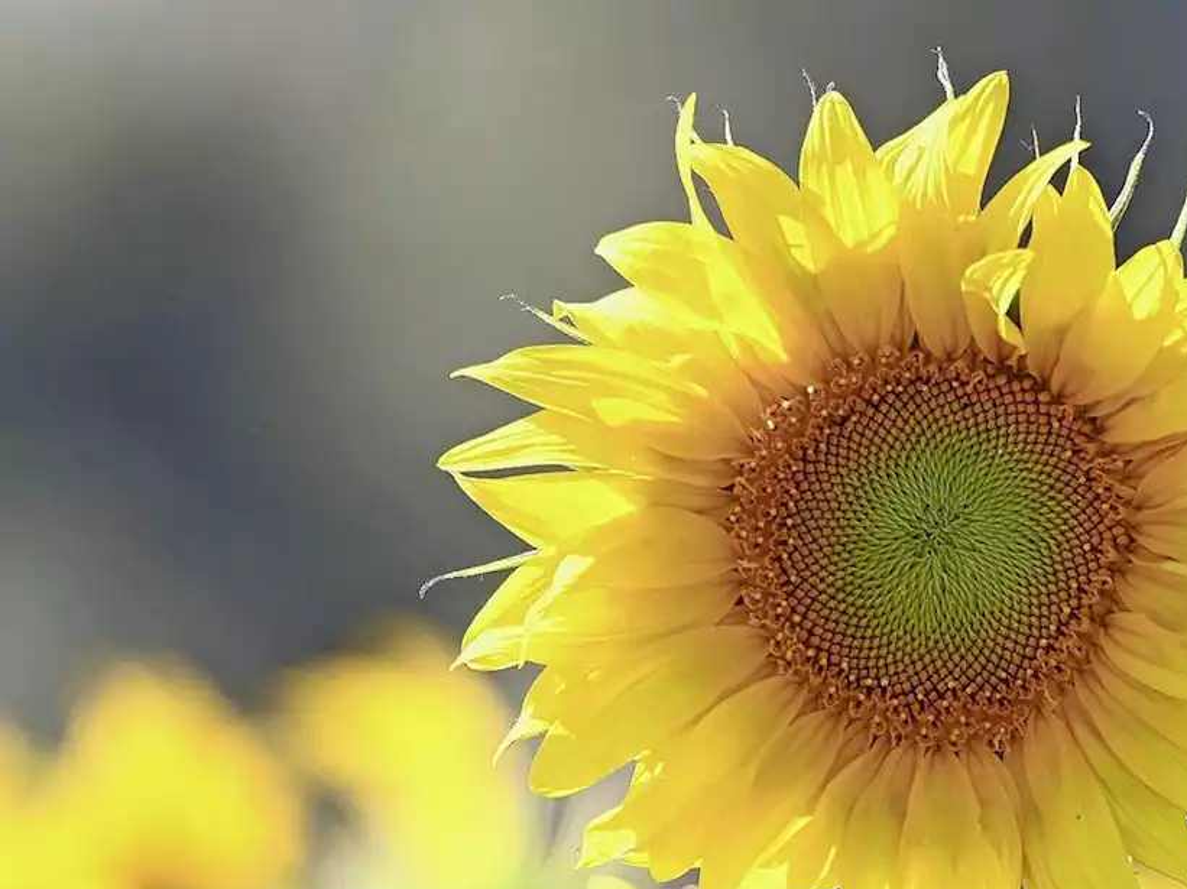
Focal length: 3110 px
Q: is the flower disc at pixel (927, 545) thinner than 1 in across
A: no
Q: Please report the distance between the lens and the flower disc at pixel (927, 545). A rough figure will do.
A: 0.62 m
